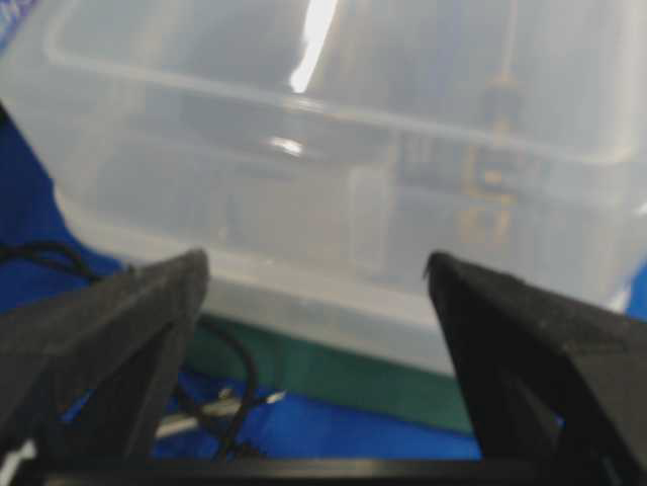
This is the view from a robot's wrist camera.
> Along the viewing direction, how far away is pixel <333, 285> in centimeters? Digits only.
21.9
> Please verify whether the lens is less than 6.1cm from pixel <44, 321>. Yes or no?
no
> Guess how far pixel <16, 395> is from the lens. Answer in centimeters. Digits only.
8.9
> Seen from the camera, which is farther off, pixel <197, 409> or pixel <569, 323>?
pixel <197, 409>
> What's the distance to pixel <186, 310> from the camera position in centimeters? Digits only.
14.8
